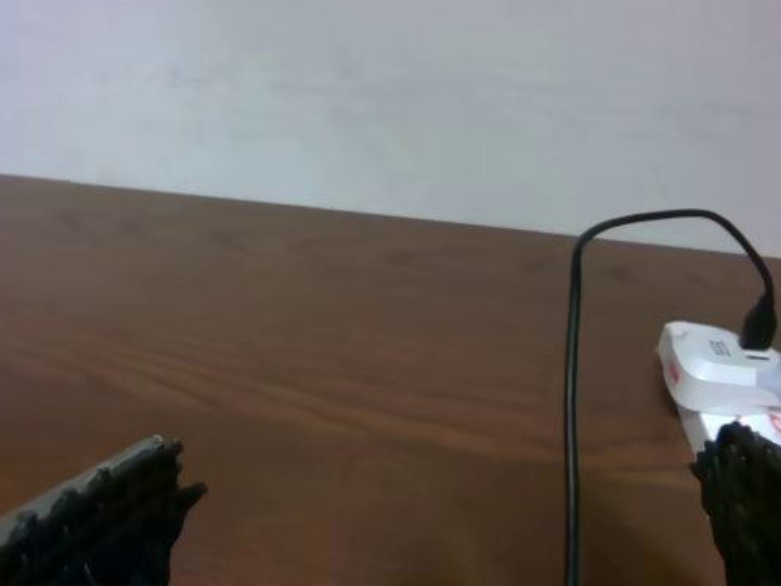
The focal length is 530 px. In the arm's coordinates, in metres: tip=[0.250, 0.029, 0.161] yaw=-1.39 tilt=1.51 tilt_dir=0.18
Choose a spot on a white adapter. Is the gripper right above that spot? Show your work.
White adapter: at (724, 380)
Going straight down, the gripper lands: below the picture
Offset right in the picture ≈ 0.178 m
Offset up in the picture ≈ 0.186 m
Picture right, in the arm's axes = (cos(yaw), sin(yaw)) = (cos(-1.39), sin(-1.39)) = (0.180, -0.984)
Picture up, in the arm's axes = (-sin(yaw), cos(yaw)) = (0.984, 0.180)
Move = offset right * picture right + offset up * picture up = 0.178 * (0.180, -0.984) + 0.186 * (0.984, 0.180) = (0.215, -0.142) m
New position = tip + move = (0.250, 0.029) + (0.215, -0.142) = (0.465, -0.113) m
Length of the move = sqrt(0.215^2 + (-0.142)^2) = 0.258 m
Lined up (within 0.02 m)? 0.258 >= 0.02, so no
